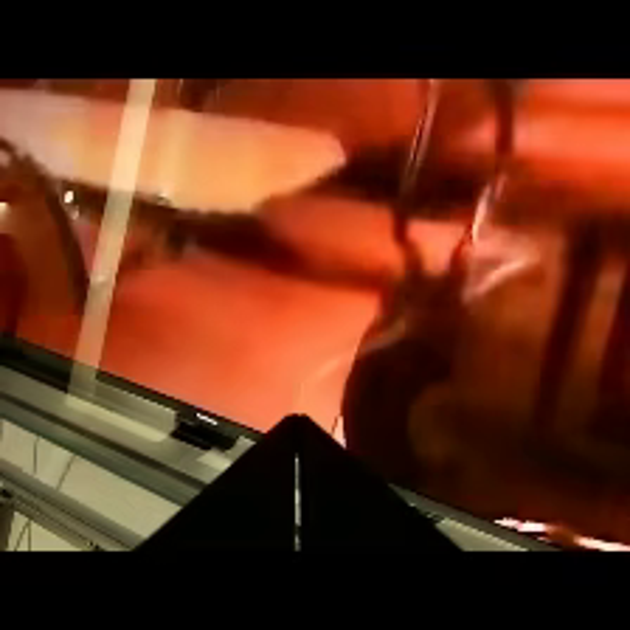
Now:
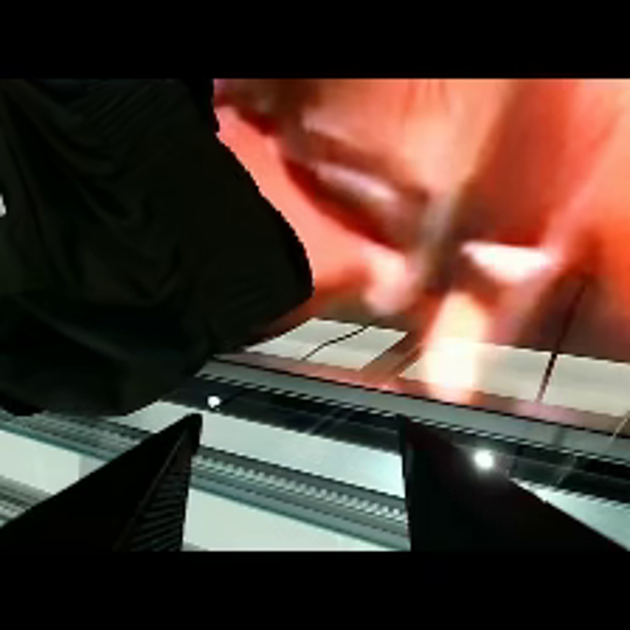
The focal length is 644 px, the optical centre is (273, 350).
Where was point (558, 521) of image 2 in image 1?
on the gripper
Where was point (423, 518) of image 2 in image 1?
on the gripper
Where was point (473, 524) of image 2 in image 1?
on the gripper
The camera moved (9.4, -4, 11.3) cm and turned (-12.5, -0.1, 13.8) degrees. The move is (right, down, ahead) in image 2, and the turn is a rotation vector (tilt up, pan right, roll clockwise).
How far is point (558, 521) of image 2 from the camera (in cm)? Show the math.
Match in image 1: it moves with the camera, so can't triangulate
Depth by eye ≈ 10.9 cm
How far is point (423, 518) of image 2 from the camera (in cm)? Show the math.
Match in image 1: it moves with the camera, so can't triangulate
Depth by eye ≈ 14.3 cm
